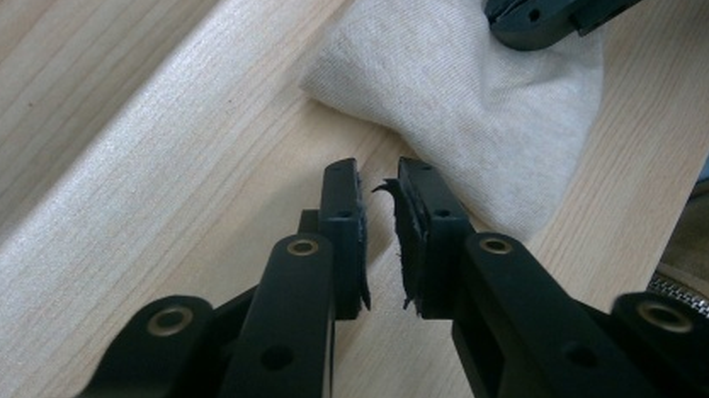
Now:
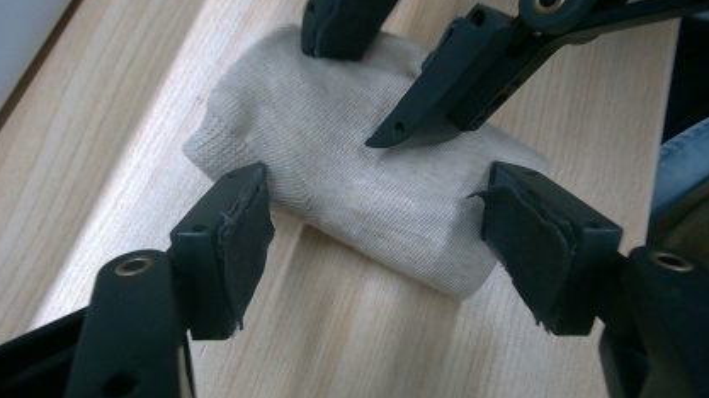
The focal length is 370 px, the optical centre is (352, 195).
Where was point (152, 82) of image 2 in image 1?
out of view
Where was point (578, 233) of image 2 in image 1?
on the gripper
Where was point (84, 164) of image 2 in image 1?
out of view
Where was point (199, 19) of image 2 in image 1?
out of view
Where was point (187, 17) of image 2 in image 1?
out of view
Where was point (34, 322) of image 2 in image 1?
[157, 71]
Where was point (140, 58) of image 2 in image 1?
out of view
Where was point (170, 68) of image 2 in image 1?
out of view
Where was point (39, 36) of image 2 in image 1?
out of view
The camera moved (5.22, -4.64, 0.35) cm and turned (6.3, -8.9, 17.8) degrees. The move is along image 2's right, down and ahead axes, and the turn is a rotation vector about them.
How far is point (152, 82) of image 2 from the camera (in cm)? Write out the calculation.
Match in image 1: out of view, so can't triangulate
Estimated depth ≈ 13.3 cm
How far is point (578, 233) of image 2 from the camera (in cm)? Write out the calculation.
Match in image 1: it moves with the camera, so can't triangulate
Estimated depth ≈ 5.7 cm
